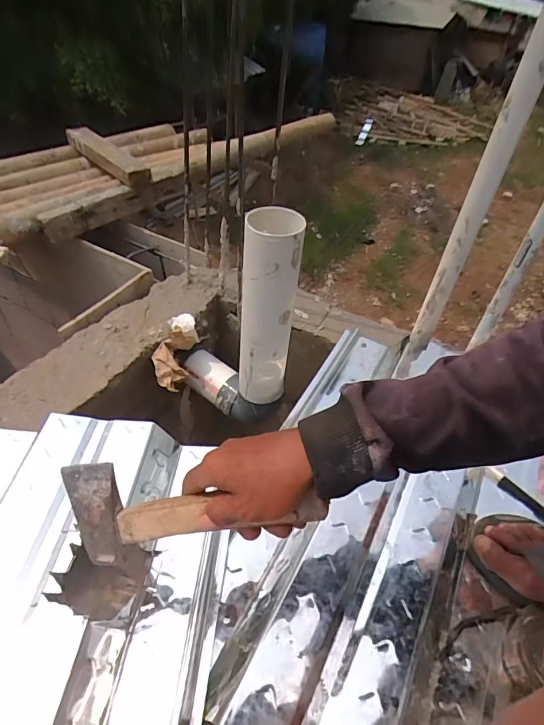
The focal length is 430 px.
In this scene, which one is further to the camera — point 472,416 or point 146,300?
point 146,300

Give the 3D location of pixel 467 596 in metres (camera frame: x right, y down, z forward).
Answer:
(0.228, 0.272, 0.499)

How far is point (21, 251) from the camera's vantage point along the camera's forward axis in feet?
3.599

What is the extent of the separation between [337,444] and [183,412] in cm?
74.0

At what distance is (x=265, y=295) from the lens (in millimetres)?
566

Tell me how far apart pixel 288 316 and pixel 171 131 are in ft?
3.217

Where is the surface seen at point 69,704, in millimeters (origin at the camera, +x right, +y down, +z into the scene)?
(-174, 295, 370)

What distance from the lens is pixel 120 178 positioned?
0.993 m

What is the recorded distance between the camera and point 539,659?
0.425 m

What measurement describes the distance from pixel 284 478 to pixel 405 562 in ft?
0.868

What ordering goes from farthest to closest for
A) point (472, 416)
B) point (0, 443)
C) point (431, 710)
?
point (0, 443), point (431, 710), point (472, 416)

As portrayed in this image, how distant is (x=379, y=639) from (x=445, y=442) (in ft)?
0.806

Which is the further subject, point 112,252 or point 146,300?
point 112,252

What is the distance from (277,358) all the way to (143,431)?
22.1 cm

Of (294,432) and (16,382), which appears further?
(16,382)

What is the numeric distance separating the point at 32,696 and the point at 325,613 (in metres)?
0.270

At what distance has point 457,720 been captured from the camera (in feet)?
1.379

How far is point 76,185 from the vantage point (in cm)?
99.4

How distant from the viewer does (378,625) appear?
17.15 inches

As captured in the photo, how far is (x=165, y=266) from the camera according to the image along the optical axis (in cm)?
100.0

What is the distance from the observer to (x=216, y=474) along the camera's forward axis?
0.329 m

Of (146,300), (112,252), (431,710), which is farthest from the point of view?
(112,252)

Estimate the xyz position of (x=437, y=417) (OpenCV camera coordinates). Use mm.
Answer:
(117, 39, 303)
